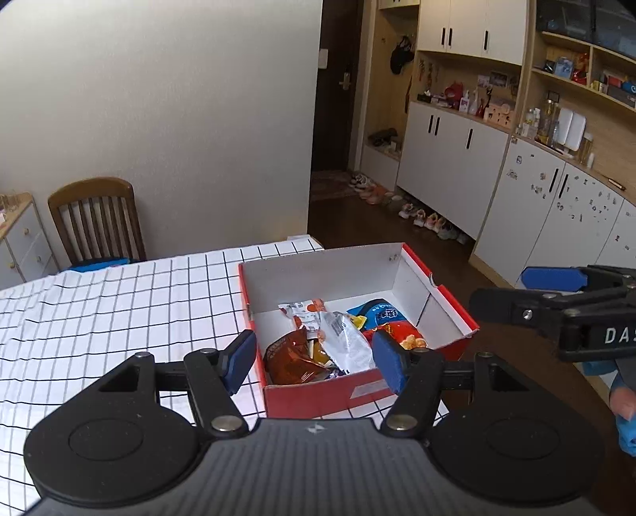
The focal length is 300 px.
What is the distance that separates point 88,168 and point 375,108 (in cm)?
262.5

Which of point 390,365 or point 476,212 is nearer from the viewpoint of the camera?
point 390,365

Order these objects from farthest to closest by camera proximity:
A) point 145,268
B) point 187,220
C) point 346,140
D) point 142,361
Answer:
point 346,140 > point 187,220 > point 145,268 > point 142,361

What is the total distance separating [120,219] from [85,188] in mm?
207

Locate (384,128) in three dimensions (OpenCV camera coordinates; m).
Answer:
(0.726, -1.425, 2.816)

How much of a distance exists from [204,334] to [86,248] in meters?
1.034

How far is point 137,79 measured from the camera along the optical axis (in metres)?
0.784

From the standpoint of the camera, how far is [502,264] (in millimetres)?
1663

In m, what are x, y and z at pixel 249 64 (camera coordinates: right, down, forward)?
(-0.251, -0.764, 0.932)

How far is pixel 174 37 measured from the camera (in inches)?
29.51

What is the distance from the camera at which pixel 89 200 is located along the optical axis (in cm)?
93.0

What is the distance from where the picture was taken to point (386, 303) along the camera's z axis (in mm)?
458

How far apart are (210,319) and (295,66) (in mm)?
1043

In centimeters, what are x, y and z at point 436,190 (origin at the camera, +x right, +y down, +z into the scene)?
(93.5, -56.7, 210.4)

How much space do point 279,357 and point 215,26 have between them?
113.0 cm

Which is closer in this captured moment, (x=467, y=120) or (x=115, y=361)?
(x=115, y=361)

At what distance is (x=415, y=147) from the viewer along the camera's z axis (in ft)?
7.149

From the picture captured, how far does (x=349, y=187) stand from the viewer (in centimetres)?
282.3

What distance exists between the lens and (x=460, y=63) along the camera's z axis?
1.753 meters

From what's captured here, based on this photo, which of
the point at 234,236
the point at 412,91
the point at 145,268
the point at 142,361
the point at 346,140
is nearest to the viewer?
the point at 142,361

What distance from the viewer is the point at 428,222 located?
88.39 inches

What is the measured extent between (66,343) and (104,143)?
0.862 meters
